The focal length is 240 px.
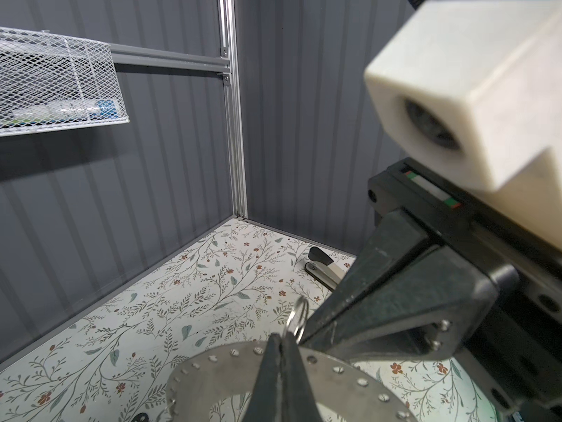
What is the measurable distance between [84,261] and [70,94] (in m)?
0.323

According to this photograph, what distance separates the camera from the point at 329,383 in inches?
4.12

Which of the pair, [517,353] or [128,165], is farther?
[128,165]

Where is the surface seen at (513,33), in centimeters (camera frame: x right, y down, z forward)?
(3.7, -2.6, 3.8)

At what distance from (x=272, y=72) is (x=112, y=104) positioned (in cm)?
42.3

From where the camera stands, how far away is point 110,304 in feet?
1.671

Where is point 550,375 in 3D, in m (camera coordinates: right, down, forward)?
(0.096, 0.055, 0.085)

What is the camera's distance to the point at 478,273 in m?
0.081

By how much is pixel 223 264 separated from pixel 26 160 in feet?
1.367

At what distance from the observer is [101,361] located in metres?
0.405

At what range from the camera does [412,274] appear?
0.093 m

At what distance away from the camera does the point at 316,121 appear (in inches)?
25.45

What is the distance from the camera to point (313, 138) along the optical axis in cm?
66.9

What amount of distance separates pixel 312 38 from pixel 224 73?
26.9 cm

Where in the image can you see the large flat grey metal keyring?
[344,373]

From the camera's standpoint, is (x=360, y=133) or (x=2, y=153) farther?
(x=360, y=133)

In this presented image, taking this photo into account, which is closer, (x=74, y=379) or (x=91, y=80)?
(x=91, y=80)

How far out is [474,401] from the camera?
36.0 centimetres
